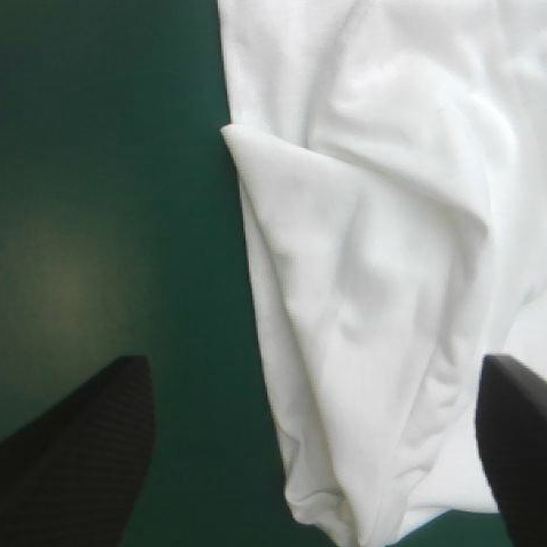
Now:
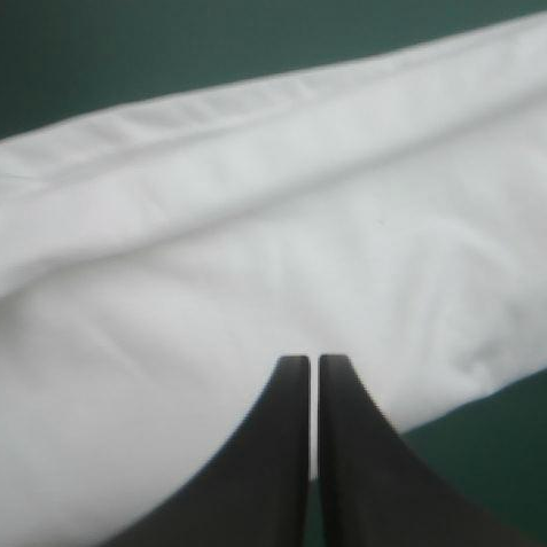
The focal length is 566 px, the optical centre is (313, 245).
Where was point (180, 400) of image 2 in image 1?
out of view
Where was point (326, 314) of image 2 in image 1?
out of view
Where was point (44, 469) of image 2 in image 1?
out of view
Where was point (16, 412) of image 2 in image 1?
out of view
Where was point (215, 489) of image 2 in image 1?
on the gripper
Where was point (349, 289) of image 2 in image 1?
out of view
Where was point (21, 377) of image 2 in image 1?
out of view
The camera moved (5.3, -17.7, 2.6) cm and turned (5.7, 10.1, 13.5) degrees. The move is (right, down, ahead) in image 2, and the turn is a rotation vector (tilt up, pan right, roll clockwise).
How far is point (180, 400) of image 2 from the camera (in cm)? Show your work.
Match in image 1: out of view, so can't triangulate
Depth ≈ 23.5 cm
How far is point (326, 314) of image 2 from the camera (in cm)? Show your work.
Match in image 1: out of view, so can't triangulate
Depth ≈ 25.5 cm
